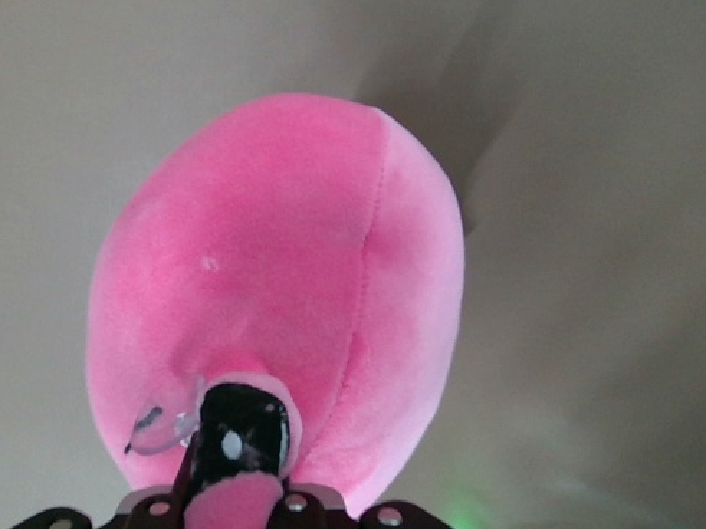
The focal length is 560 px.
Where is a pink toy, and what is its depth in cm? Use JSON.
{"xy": [286, 260], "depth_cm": 16.4}
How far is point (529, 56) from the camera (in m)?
0.434
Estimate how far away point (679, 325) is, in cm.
56.6
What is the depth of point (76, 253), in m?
0.611
